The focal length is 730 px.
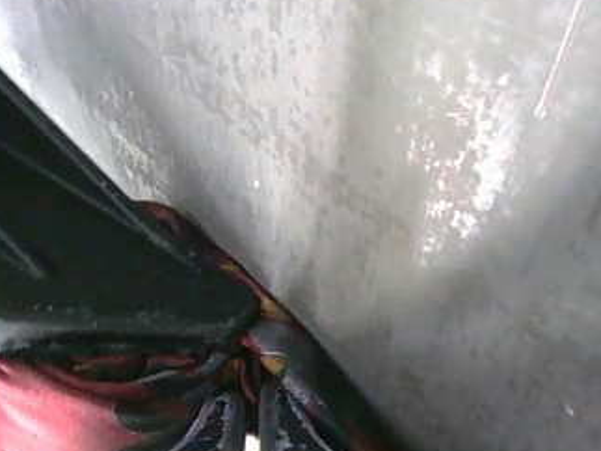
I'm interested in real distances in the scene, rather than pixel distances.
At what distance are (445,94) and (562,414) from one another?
0.136ft

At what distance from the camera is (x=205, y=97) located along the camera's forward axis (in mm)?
117

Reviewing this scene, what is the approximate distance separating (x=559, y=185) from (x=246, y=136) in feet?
0.176

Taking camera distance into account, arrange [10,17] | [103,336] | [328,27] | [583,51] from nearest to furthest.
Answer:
[583,51] → [328,27] → [103,336] → [10,17]

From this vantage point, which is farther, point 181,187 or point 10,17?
point 10,17

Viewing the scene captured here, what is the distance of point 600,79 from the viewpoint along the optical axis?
0.209ft

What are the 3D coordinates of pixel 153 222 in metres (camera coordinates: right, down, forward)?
(-0.027, 0.000, 0.133)

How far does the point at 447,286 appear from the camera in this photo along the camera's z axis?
93 mm

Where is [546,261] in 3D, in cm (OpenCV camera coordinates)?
(2.6, 0.4, 7.8)

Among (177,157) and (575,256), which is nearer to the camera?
(575,256)

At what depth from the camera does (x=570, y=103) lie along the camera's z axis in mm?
67

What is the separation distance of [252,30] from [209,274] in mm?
48

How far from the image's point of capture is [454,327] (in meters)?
0.096

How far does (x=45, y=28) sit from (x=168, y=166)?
4.2cm

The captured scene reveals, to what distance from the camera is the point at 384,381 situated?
11.8cm

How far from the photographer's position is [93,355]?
0.121 metres

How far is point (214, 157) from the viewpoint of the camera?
124 mm

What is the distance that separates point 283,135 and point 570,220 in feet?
0.147

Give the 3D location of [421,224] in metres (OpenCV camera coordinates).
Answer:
(0.015, 0.000, 0.092)

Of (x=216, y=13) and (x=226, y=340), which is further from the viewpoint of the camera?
(x=226, y=340)

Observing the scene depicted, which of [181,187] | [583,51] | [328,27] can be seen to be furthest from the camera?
[181,187]

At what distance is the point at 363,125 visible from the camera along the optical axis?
0.297 ft
